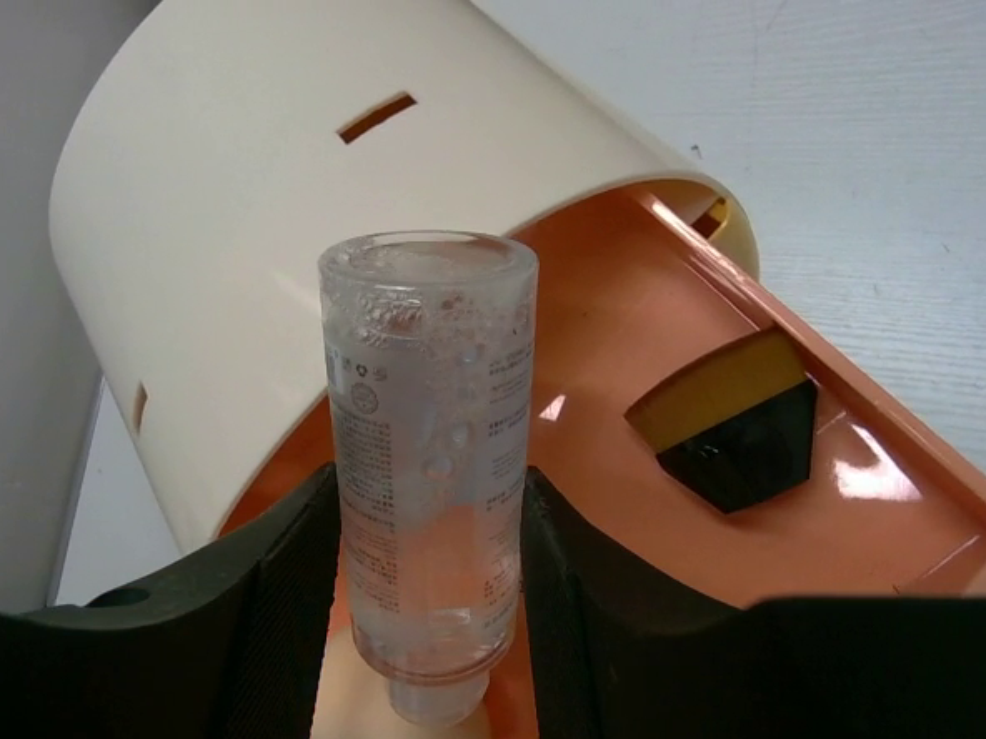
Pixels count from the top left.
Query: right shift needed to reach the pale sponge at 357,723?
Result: no
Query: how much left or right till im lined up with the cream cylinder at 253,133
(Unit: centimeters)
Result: left by 5.2 cm
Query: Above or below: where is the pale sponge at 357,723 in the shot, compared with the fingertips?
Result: below
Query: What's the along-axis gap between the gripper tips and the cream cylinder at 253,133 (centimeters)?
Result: about 9.4 cm
